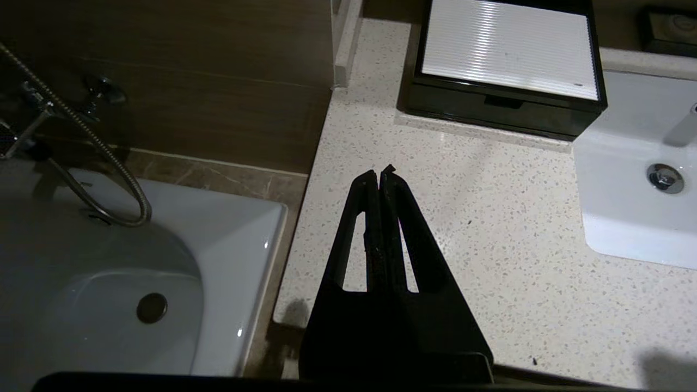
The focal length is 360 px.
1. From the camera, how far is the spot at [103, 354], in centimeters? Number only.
90.3
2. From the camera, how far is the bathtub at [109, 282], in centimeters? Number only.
95.5
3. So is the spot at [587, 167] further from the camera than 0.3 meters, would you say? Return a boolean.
true
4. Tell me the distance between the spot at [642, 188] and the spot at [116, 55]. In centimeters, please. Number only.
83.8
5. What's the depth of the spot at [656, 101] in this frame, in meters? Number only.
0.529
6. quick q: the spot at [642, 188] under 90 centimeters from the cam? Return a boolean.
true
